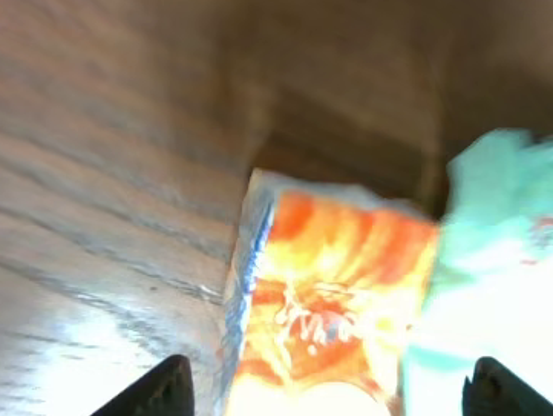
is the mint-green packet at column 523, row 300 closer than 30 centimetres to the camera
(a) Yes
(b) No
(a)

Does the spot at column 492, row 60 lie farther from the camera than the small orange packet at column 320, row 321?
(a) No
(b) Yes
(b)

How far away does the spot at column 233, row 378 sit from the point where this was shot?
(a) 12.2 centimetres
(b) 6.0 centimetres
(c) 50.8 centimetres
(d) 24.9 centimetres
(a)

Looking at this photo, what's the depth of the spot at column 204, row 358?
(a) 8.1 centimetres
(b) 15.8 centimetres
(b)

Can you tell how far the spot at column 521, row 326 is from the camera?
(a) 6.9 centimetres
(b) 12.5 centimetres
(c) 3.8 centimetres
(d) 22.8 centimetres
(b)

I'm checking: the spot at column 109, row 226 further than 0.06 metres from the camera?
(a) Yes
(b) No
(a)

